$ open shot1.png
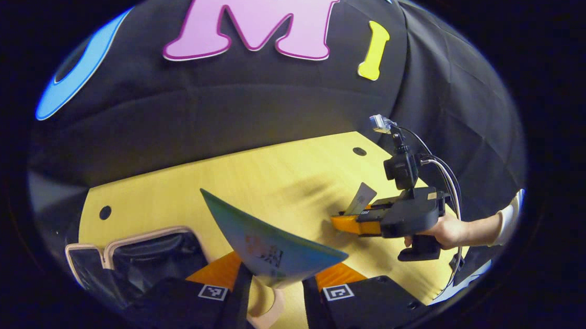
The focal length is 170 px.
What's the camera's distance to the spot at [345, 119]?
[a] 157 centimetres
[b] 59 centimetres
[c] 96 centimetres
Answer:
[b] 59 centimetres
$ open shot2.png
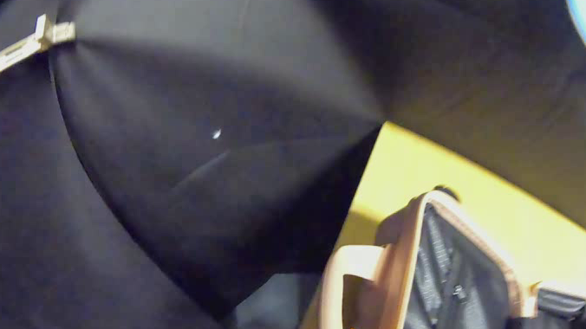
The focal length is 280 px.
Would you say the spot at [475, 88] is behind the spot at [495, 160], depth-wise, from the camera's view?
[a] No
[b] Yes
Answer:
[a] No
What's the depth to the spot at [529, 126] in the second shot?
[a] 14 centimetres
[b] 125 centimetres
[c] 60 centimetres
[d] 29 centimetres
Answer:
[d] 29 centimetres
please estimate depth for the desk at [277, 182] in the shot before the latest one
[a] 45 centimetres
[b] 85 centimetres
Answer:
[a] 45 centimetres
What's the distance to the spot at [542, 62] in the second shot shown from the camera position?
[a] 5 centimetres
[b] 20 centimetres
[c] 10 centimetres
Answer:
[b] 20 centimetres
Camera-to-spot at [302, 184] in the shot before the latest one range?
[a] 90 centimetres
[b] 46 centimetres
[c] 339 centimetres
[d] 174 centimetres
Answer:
[b] 46 centimetres
